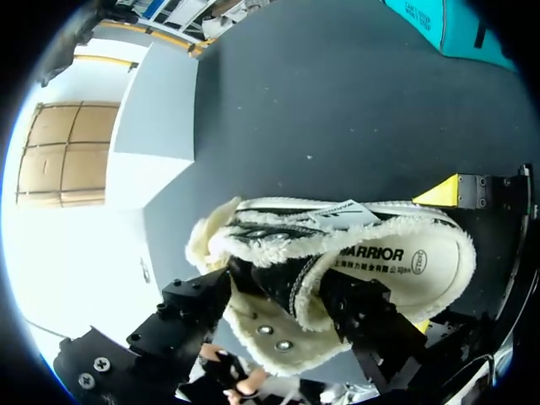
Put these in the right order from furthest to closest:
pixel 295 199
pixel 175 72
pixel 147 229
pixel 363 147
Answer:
pixel 147 229 → pixel 175 72 → pixel 295 199 → pixel 363 147

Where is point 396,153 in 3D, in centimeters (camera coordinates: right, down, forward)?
(10.0, -4.5, 11.8)

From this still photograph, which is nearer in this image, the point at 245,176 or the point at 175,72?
the point at 245,176

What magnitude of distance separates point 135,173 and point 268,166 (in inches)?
9.21

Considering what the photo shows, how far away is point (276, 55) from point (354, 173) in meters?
0.193

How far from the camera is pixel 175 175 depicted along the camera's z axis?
302mm

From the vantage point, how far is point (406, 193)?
0.379 ft

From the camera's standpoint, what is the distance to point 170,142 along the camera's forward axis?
0.232 meters

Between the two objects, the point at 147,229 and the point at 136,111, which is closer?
the point at 136,111

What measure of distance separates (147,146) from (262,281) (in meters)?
0.238

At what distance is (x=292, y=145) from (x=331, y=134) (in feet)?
0.136

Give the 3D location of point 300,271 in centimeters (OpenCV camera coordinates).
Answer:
(1.4, 3.4, 9.1)

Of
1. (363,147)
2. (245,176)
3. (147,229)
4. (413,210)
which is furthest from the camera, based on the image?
(147,229)

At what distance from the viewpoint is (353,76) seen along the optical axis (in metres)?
0.129

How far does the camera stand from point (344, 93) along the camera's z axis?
0.450 feet

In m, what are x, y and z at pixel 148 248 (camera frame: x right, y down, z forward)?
(-0.408, 0.133, 0.463)

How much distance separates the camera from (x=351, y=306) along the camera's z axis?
0.063 metres

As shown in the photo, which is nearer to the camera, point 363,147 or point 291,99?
point 363,147

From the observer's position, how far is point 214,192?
242 mm

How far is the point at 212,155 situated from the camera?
24.5cm

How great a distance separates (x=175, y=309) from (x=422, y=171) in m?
0.186

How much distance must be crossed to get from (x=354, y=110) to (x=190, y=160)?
0.248 m

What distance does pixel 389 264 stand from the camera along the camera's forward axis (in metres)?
0.105
